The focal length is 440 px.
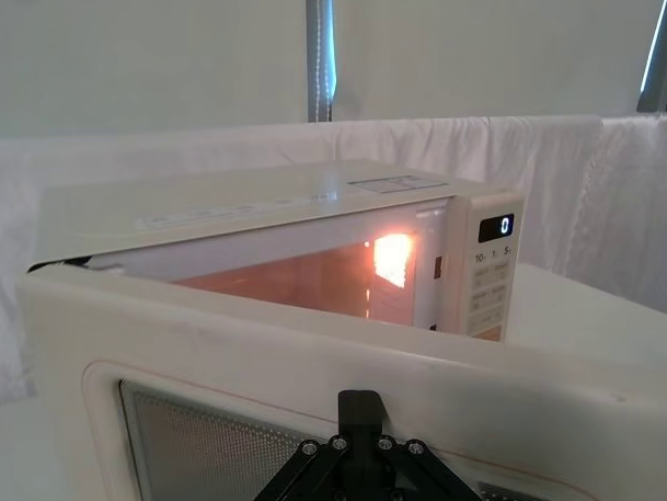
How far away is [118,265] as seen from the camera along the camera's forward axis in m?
0.27

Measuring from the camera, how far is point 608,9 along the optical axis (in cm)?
131.3

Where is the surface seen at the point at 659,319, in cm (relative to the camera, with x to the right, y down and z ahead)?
(51.4, 10.9, 68.0)

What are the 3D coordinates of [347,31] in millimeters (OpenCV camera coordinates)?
(31, -477, 937)

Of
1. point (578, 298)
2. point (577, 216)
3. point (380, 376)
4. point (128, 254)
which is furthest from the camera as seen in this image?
point (577, 216)

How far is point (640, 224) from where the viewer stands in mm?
1269

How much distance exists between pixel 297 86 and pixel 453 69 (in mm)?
445

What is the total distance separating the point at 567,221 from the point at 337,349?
43.27 inches

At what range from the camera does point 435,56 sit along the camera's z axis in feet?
3.50

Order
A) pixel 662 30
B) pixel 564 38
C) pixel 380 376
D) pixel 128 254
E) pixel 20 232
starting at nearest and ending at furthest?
pixel 380 376 < pixel 128 254 < pixel 20 232 < pixel 564 38 < pixel 662 30

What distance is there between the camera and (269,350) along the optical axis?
177mm

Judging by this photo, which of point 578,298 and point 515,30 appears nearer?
point 578,298

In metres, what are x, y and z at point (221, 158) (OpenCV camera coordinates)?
(-0.162, -0.134, 0.627)

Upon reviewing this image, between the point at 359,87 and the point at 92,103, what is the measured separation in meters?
0.55

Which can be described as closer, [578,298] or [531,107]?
[578,298]

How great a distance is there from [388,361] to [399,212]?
0.24 metres

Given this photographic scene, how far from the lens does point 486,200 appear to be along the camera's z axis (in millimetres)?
417

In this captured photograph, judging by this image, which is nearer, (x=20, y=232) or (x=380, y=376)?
(x=380, y=376)

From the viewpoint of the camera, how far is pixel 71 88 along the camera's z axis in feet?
2.41

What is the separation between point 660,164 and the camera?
121.3 centimetres

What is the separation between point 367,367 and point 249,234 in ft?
0.57

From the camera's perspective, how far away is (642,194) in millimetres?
1223

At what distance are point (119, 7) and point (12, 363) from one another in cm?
59.5
